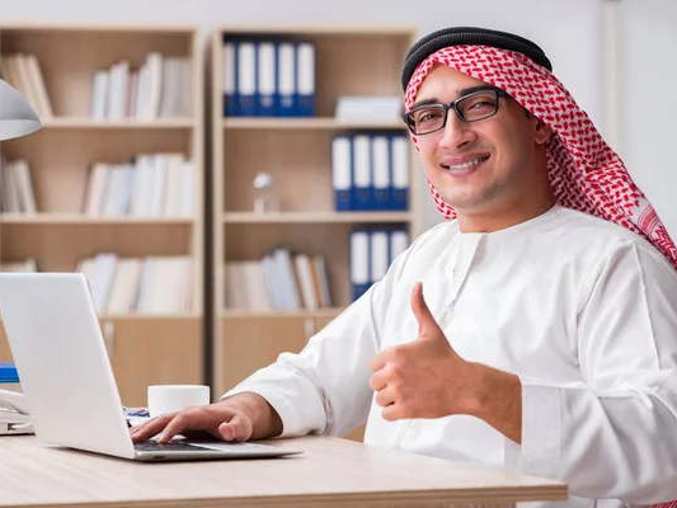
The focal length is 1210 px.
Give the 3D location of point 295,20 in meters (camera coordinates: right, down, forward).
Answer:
(-0.19, -1.05, 5.42)

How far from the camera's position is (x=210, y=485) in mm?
1281

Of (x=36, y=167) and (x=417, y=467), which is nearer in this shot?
(x=417, y=467)

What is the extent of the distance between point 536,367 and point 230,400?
48 centimetres

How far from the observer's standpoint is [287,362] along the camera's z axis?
2147 mm

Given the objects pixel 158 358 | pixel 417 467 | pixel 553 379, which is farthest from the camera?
pixel 158 358

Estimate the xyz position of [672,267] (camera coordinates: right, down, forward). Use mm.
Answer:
(531, 21, 1917)

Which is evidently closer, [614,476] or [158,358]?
[614,476]

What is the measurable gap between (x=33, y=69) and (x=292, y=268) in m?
1.39

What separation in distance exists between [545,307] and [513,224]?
0.83 feet

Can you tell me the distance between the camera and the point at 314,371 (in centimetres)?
214

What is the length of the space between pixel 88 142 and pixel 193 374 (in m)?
1.13

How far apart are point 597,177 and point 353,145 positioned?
3.15 m

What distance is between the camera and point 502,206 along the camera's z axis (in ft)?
6.86

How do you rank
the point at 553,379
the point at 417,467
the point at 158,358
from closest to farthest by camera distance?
the point at 417,467, the point at 553,379, the point at 158,358

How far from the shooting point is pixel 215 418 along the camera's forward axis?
71.0 inches

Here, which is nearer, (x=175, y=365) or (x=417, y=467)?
(x=417, y=467)

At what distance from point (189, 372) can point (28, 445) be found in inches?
128

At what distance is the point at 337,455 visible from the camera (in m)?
1.60

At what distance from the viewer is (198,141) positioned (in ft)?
16.7

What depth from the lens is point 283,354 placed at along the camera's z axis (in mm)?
2182

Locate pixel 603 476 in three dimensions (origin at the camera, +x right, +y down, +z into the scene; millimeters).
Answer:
(349, 293, 1586)

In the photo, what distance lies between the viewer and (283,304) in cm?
524
